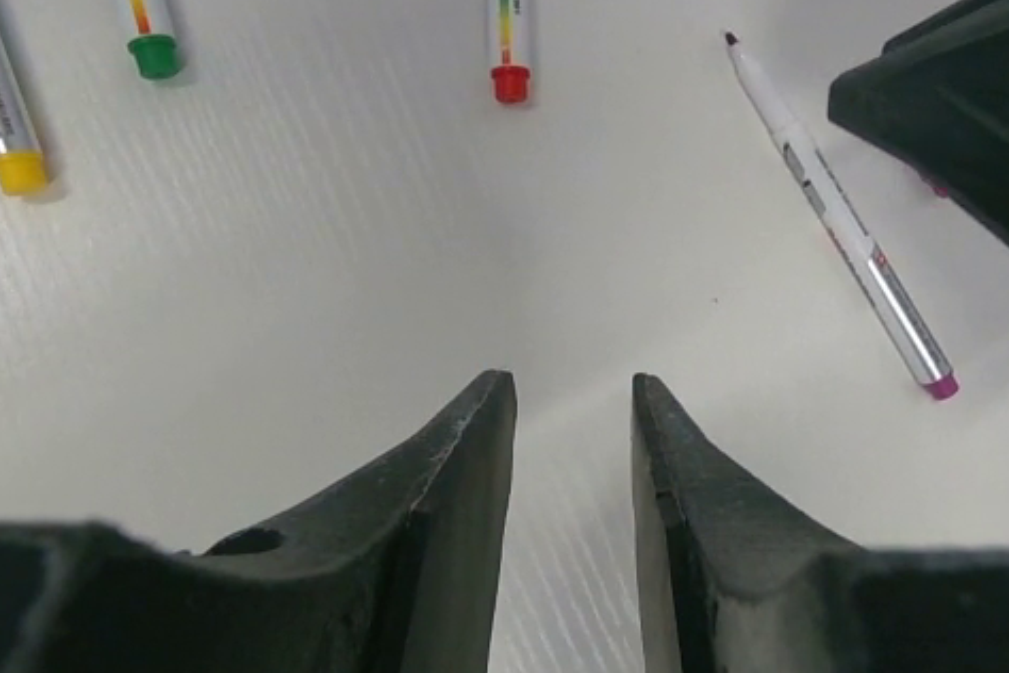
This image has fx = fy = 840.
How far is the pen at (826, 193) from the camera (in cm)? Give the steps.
Physical size ≈ 13.2 cm
Opposite edges: (732, 34), (947, 397)
Size in pixels = sqrt((947 - 732)^2 + (397 - 34)^2) = 422 px
Depth = focal length * physical size / size in pixels = 840 * 13.2 / 422 = 26.3 cm
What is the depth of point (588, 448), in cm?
22.9
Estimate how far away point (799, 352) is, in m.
0.253
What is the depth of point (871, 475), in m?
0.259
